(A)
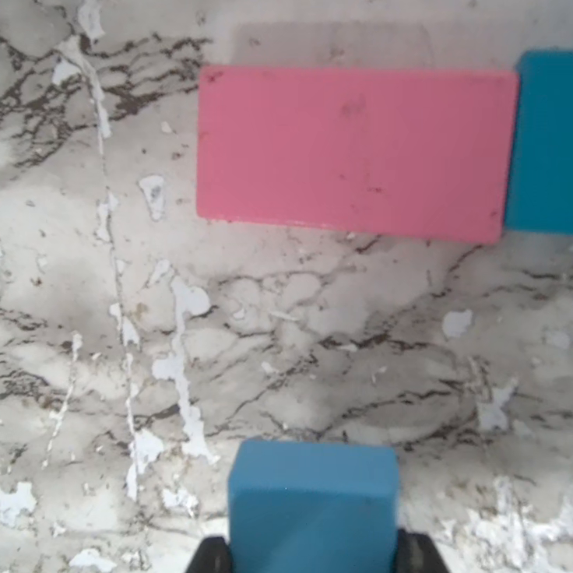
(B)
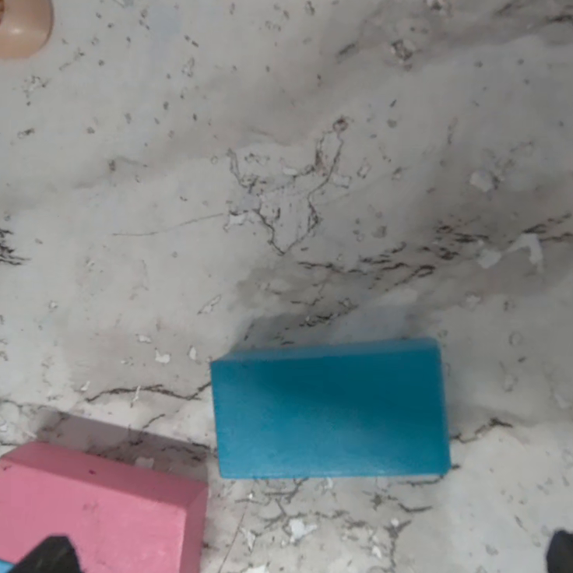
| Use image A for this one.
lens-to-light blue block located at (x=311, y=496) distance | 9 centimeters |
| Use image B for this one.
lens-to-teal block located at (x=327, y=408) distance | 13 centimeters |
